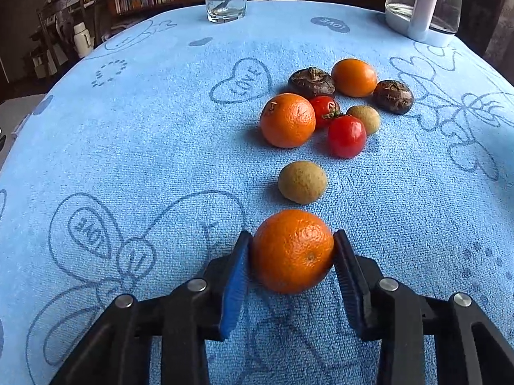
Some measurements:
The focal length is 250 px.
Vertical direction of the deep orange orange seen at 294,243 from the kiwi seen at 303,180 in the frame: down
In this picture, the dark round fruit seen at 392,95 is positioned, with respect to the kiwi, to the right.
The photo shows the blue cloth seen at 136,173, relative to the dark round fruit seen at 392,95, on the left.
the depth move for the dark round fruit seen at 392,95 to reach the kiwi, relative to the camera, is closer
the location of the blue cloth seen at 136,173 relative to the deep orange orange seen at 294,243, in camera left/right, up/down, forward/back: 4 inches to the left, 1 inch up and 2 inches forward
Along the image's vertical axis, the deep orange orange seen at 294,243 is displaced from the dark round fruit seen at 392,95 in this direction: down.
